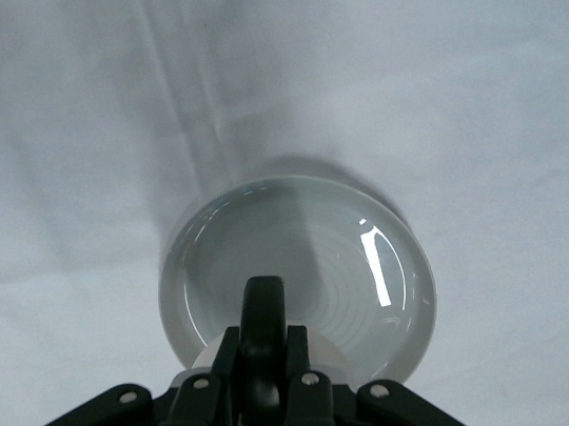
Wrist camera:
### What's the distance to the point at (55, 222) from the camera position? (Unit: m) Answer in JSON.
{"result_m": 0.288}

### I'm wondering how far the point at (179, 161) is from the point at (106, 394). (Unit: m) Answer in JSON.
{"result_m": 0.176}

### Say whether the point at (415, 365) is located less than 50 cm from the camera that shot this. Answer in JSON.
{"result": true}

